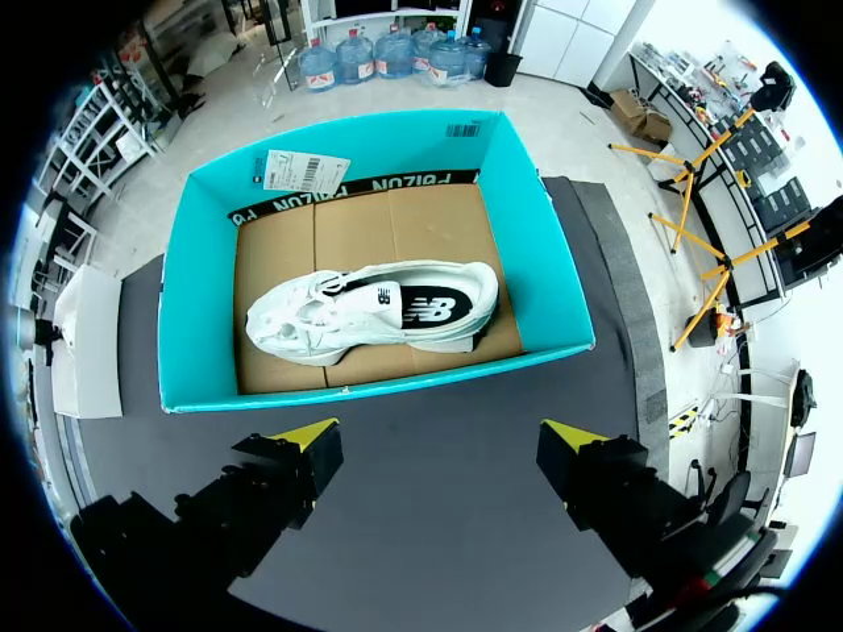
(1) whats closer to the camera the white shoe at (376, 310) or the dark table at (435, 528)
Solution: Should be the white shoe.
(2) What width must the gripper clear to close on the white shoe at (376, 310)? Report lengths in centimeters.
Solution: About 7.7cm.
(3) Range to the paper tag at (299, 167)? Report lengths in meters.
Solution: Estimated at 0.275m.
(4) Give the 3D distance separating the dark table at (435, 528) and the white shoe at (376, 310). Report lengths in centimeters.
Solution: About 29.5cm, straight-line.
